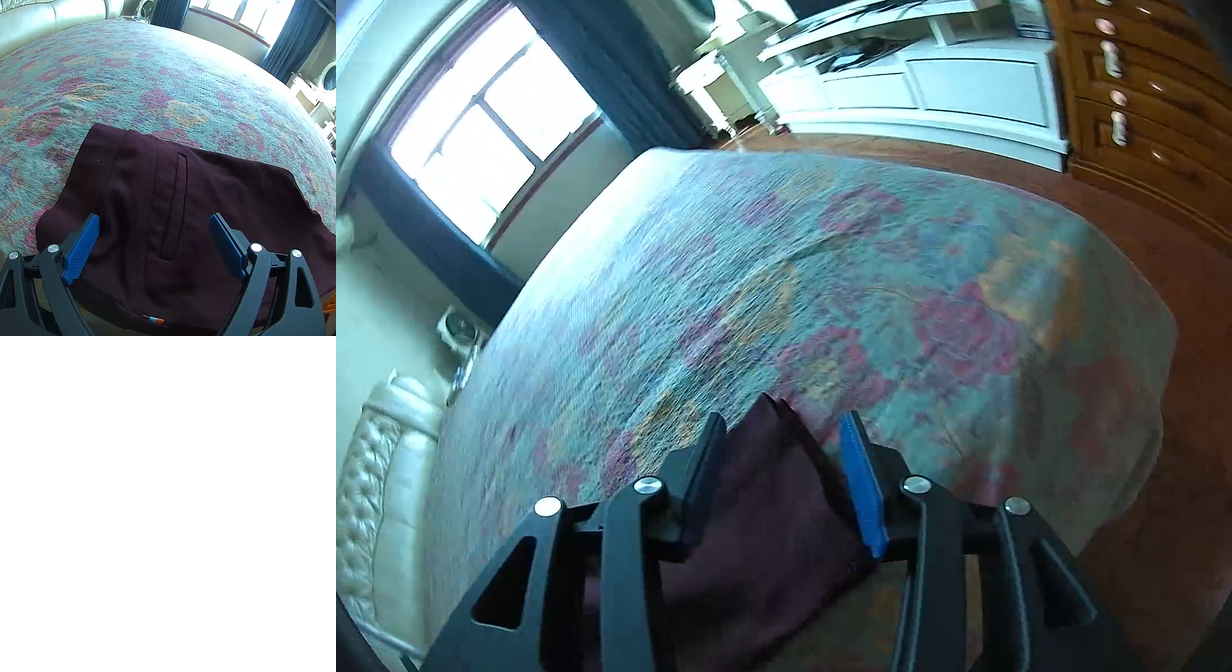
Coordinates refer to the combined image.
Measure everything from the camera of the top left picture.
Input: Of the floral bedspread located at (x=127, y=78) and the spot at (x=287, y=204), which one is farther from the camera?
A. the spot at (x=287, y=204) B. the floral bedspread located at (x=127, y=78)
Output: B. the floral bedspread located at (x=127, y=78)
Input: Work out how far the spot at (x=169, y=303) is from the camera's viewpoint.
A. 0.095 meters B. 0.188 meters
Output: A. 0.095 meters
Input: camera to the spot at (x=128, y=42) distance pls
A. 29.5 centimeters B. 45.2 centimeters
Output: B. 45.2 centimeters
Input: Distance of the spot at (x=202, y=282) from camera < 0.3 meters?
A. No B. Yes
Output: B. Yes
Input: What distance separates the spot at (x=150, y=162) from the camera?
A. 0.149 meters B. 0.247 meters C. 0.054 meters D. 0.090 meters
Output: A. 0.149 meters
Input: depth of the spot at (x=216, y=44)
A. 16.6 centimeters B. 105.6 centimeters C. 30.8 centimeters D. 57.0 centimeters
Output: B. 105.6 centimeters
